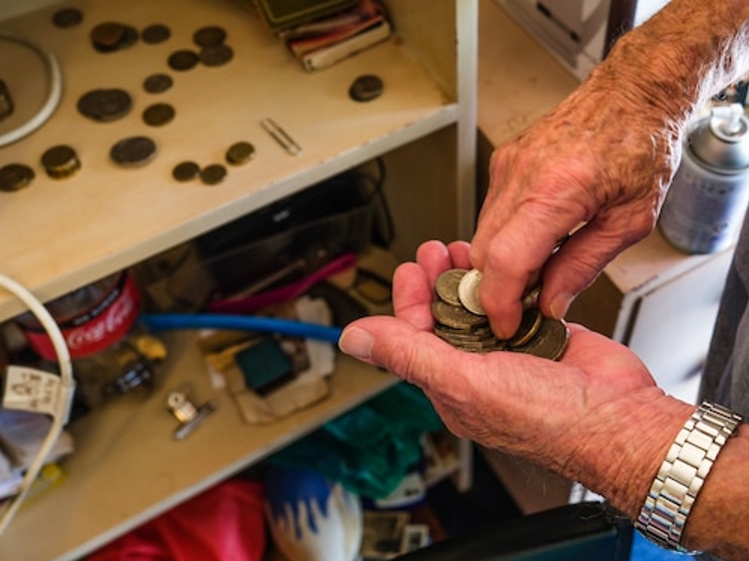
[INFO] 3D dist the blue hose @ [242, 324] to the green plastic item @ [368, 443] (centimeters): 22.3
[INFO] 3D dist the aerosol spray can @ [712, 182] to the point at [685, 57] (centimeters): 16.5
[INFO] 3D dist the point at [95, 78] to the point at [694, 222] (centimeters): 50.3
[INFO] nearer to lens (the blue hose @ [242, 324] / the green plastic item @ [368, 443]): blue hose
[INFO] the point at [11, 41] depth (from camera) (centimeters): 85.3
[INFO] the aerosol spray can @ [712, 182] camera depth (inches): 32.7
